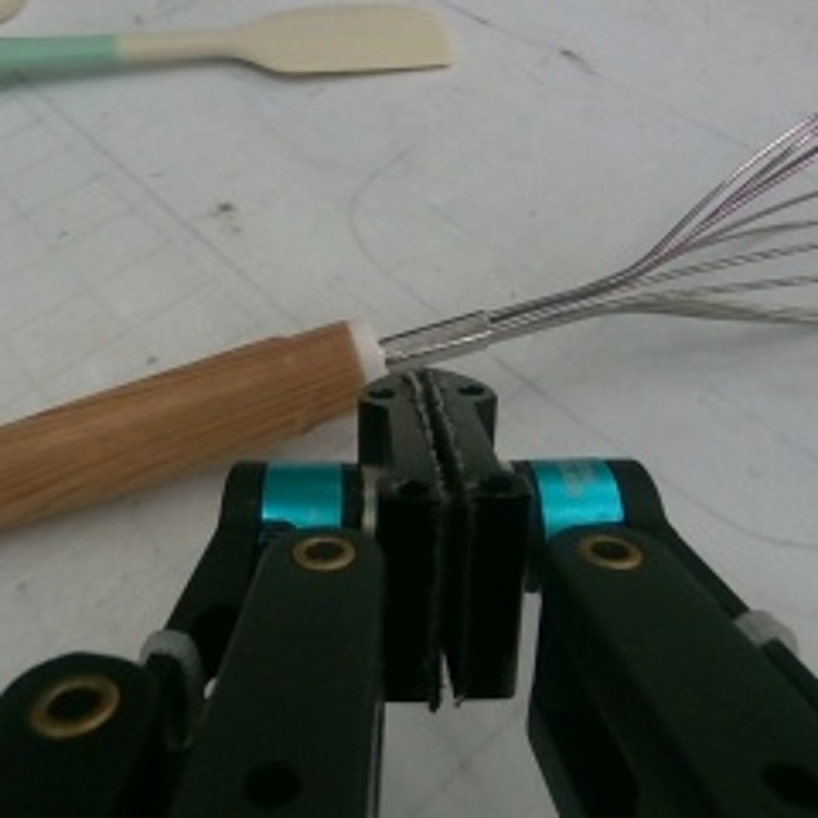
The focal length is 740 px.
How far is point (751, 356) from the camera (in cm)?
15.5
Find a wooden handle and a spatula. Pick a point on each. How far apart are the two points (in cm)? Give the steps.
Wooden handle: at (100, 448), depth ≈ 13.8 cm
Spatula: at (345, 39), depth ≈ 24.1 cm
Offset in the image plane ≈ 13.6 cm
Depth offset = 24.1 − 13.8 = 10.3 cm
Total distance = √(offset in the image plane² + depth offset²) = √(13.6² + 10.3²) = 17.1 cm
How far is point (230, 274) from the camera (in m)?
0.182
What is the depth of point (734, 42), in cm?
22.4
